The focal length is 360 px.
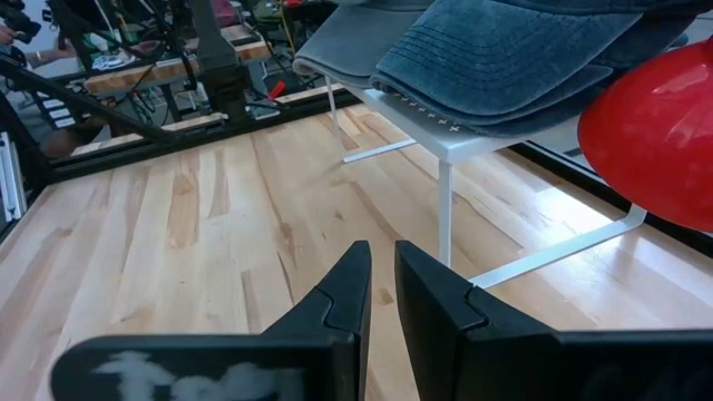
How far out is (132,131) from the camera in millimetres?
694

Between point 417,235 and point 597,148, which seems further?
point 417,235

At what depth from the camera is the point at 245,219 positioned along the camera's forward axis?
1.570ft

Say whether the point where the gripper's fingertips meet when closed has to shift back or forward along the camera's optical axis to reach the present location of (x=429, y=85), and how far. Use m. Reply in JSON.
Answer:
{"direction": "forward", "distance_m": 0.121}

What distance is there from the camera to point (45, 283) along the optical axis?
1.396 ft

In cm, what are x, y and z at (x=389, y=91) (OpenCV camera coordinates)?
(3.1, -9.2, 31.0)

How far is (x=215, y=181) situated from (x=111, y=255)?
0.601ft

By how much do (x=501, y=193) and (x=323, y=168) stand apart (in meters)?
0.263

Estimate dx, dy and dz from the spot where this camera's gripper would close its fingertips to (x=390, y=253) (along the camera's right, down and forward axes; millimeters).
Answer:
(29, 39, 279)

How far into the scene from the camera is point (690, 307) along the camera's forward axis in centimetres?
28.6

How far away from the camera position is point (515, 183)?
46.4 cm

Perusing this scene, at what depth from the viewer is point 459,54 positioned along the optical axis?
8.90 inches

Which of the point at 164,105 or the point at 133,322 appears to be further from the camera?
the point at 164,105

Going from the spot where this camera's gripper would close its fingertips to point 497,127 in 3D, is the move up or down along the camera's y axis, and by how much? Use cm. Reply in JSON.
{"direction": "up", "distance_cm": 6.5}

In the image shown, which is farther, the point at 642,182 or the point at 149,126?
the point at 149,126

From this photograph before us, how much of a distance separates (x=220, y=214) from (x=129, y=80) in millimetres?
1450

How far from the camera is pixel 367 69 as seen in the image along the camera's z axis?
0.315 metres

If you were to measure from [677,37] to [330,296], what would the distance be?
299 millimetres

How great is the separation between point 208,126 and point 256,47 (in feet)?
3.905

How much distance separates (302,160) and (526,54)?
42.7 cm

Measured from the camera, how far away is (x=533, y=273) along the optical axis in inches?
13.30

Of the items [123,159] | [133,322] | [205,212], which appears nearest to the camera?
[133,322]

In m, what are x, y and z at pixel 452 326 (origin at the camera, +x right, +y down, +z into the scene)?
(0.017, 0.022, 0.062)

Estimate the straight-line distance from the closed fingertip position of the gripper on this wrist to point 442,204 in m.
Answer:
0.171

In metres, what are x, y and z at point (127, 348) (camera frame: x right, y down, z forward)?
(-0.022, 0.014, 0.034)

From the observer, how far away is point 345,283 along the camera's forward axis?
0.076m

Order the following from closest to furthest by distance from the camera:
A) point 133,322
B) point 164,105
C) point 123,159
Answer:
1. point 133,322
2. point 123,159
3. point 164,105
